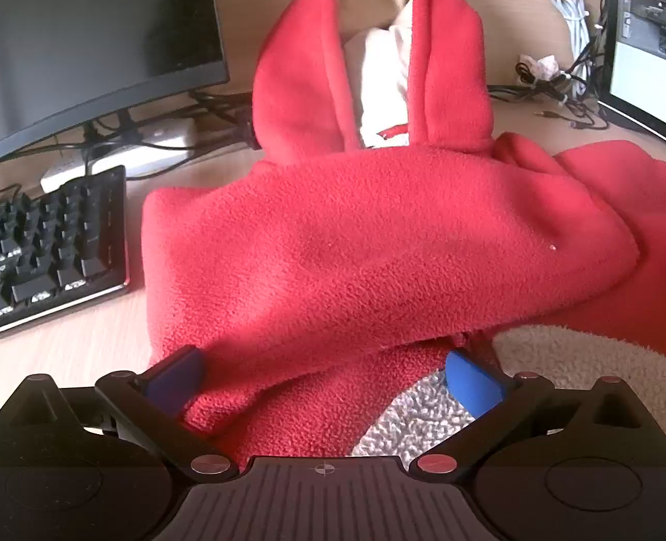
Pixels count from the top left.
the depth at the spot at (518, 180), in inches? I'd say 8.1 in.
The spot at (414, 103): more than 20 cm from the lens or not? yes
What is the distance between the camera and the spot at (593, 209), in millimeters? That's 195 mm.
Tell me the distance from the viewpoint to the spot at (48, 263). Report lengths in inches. Looks like 7.8 in.
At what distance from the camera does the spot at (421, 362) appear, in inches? The camera is 6.0 in from the spot at (421, 362).
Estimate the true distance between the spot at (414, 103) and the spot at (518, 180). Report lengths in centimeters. Close to 9.3 cm.
